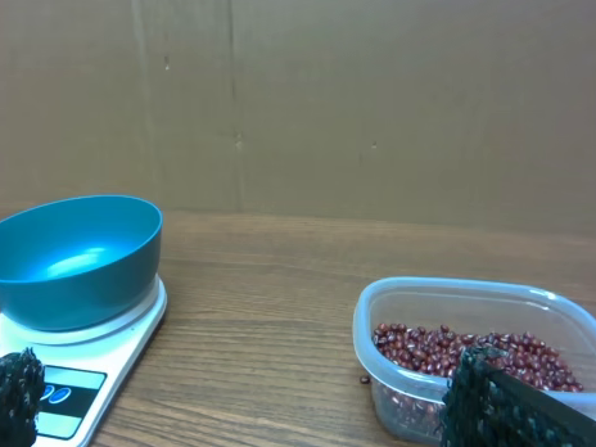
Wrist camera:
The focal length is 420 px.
Operator: How far must the jaws travel forward to reach the level of the blue bowl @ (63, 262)?
a. 5.8 inches
b. 12.2 inches
Robot: b
Operator: How far must the jaws travel forward to reach the level of the white scale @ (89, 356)?
a. 4.2 inches
b. 2.4 inches
c. 7.5 inches
Robot: c
Operator: For alignment with the blue bowl, would you move the gripper left or right?
a. left
b. right
Robot: a
Operator: need to line the fingers up with the white scale, which way, left or right?
a. right
b. left
Robot: b
